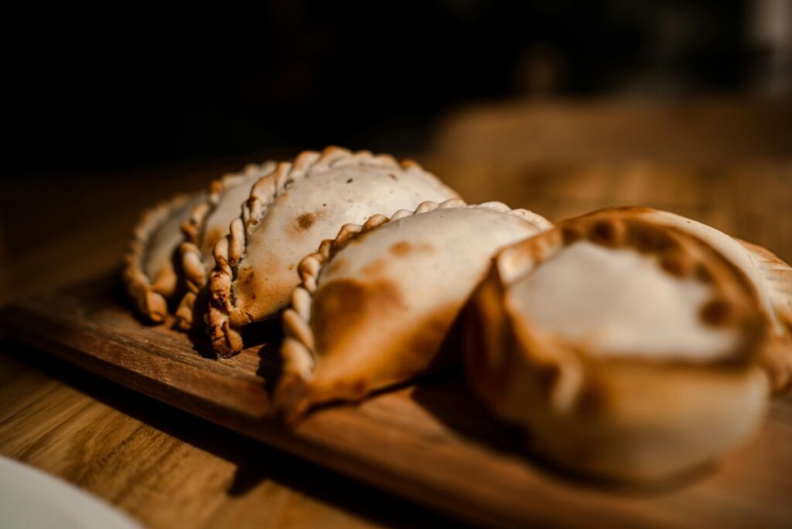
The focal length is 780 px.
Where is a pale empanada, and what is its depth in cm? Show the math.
Pixel: (621, 348)
Endpoints: (469, 304), (768, 386)
Apparent size = sqrt((768 - 469)^2 + (386 - 304)^2) = 310 px
Real size: about 8.5 cm
Depth = focal length * real size / apparent size = 780 * 8.5 / 310 = 21.4 cm
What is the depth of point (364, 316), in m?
0.26
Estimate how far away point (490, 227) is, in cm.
27.6
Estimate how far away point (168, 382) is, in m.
0.29
